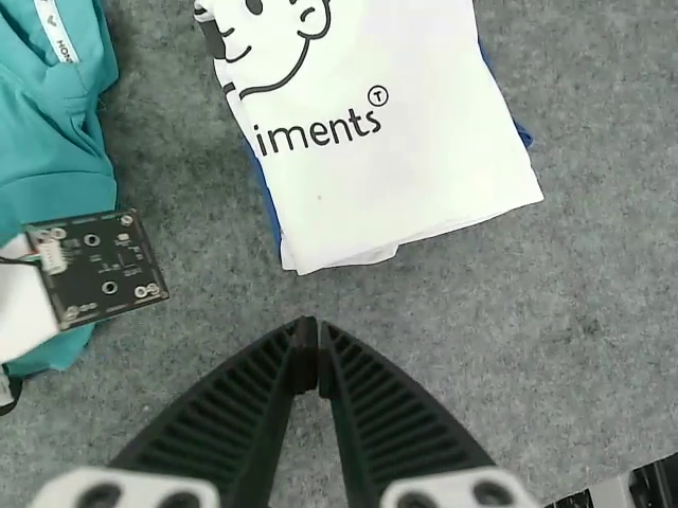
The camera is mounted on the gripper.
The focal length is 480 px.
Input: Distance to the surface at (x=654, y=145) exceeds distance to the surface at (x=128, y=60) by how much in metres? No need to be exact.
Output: 0.07 m
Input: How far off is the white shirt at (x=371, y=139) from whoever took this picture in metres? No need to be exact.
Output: 0.27 m
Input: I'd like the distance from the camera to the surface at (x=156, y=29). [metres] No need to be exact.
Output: 0.28 m
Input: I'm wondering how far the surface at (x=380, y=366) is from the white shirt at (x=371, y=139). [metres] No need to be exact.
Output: 0.18 m
